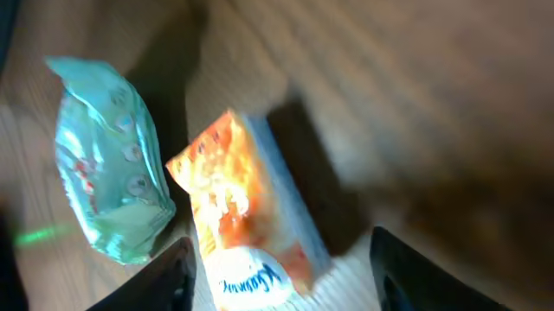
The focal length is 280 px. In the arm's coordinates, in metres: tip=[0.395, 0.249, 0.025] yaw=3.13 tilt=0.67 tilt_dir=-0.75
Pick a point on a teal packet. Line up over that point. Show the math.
Teal packet: pixel (108, 162)
Going straight down, the gripper lands at: (280, 253)
Error right in the image ≈ -0.098 m
Error up in the image ≈ 0.030 m
Image right, in the arm's axes = (cos(yaw), sin(yaw)) = (cos(3.13), sin(3.13)) = (-1.000, 0.012)
Image up, in the arm's axes = (-sin(yaw), cos(yaw)) = (-0.012, -1.000)
Move = error right × image right + error up × image up = -0.098 × (-1.000, 0.012) + 0.030 × (-0.012, -1.000) = (0.098, -0.031) m
Goal = tip + move = (0.395, 0.249) + (0.098, -0.031) = (0.493, 0.218) m
Length of the move = √(0.098² + (-0.031)²) = 0.103 m
Lined up before moving (within 0.02 m)? 0.103 ≥ 0.02, so no
